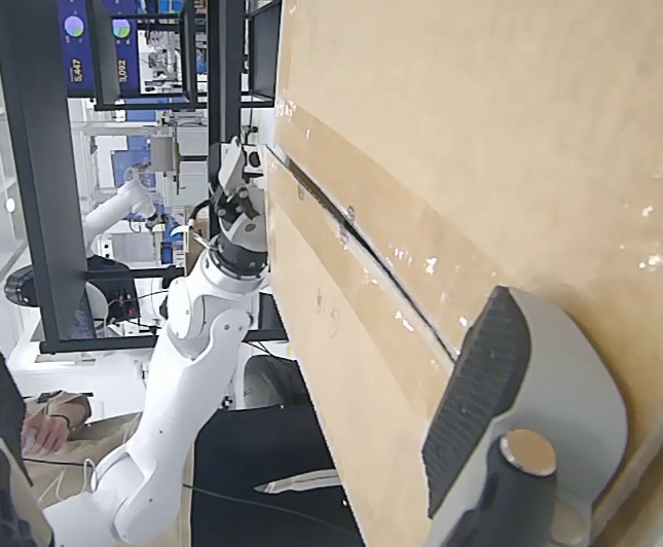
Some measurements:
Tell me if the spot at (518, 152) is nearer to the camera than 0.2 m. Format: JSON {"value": true}
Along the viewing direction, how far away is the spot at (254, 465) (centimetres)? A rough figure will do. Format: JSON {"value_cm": 86}
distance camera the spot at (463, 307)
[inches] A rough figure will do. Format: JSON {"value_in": 5}
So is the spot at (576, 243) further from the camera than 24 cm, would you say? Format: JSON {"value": false}
